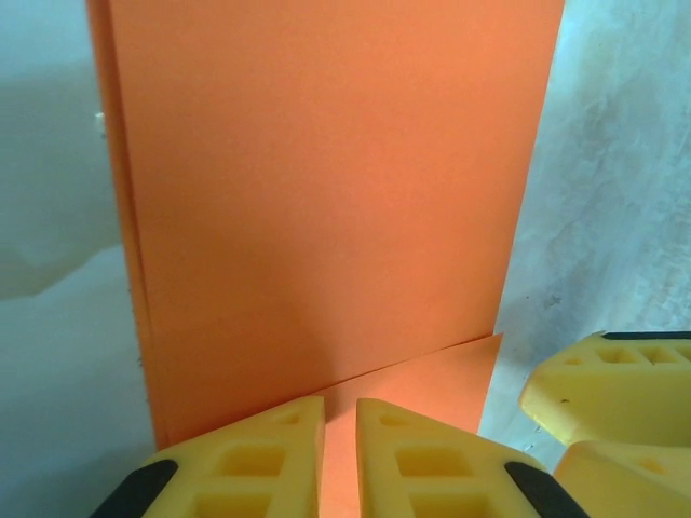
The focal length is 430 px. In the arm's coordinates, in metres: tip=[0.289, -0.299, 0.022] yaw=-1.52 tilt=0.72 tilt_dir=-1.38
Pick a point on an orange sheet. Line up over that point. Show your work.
Orange sheet: at (322, 157)
Where the gripper would land: (328, 406)
Gap right in the image: about -0.001 m
Gap up in the image: about 0.055 m
Image right, in the arm's axes = (cos(yaw), sin(yaw)) = (cos(-1.52), sin(-1.52)) = (0.051, -0.999)
Image up, in the arm's axes = (-sin(yaw), cos(yaw)) = (0.999, 0.051)
Move = gap right * image right + gap up * image up = -0.001 * (0.051, -0.999) + 0.055 * (0.999, 0.051) = (0.055, 0.004) m
New position = tip + move = (0.289, -0.299) + (0.055, 0.004) = (0.344, -0.295) m
Length of the move = sqrt(0.055^2 + 0.004^2) = 0.055 m
Already lined up (within 0.02 m)? 0.055 >= 0.02, so no
